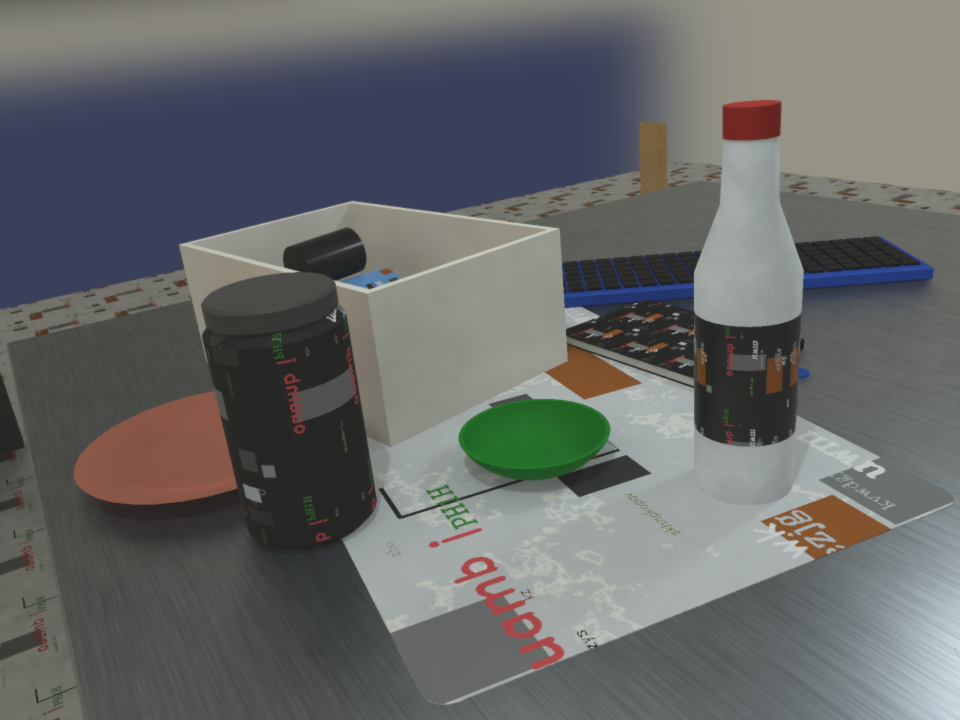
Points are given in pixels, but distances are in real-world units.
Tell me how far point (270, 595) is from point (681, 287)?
1.814ft

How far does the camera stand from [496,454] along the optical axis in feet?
1.921

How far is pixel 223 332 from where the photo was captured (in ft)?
1.500

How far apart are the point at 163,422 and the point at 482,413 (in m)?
0.268

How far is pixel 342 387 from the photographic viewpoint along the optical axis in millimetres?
485

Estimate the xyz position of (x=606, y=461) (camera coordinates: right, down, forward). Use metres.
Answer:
(0.086, 0.069, 0.570)

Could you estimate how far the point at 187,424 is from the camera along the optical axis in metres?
0.678

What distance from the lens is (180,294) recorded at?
4.414 meters

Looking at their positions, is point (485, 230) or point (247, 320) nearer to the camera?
point (247, 320)

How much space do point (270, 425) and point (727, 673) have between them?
10.58 inches

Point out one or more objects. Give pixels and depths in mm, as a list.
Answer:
- cylinder [328,254]: 775 mm
- jar [290,408]: 466 mm

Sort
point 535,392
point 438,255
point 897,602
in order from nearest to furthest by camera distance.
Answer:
point 897,602, point 535,392, point 438,255

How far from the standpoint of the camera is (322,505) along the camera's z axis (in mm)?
493

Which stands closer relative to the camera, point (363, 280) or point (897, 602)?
point (897, 602)

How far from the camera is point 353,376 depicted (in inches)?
19.61

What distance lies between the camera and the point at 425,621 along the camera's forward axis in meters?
0.434

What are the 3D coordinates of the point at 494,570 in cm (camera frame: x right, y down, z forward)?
(0.8, 11.8, 46.9)

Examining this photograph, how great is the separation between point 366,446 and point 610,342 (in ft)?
0.999
